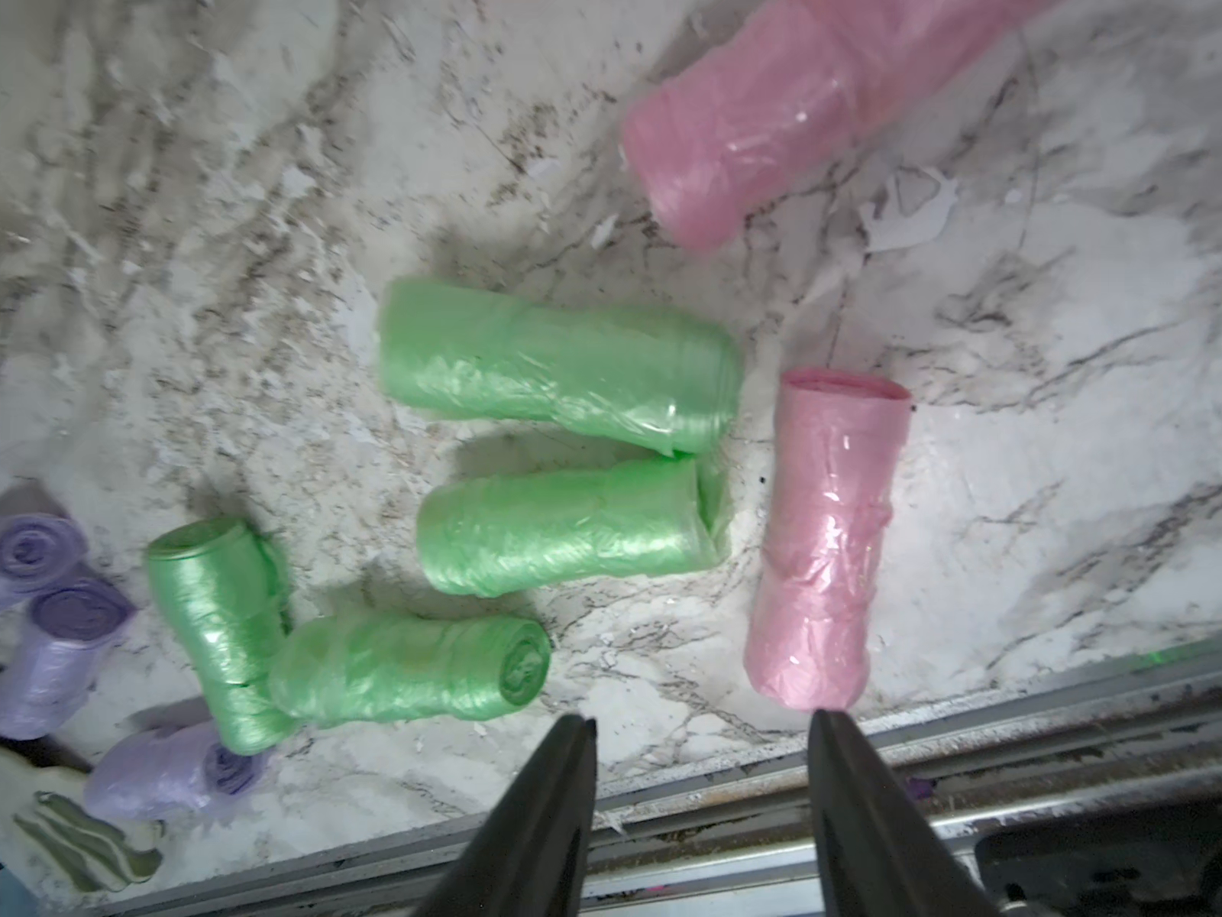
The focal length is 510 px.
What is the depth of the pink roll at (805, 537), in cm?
14.8
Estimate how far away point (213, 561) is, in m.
0.215
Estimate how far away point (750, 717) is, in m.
0.214
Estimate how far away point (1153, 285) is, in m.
0.137
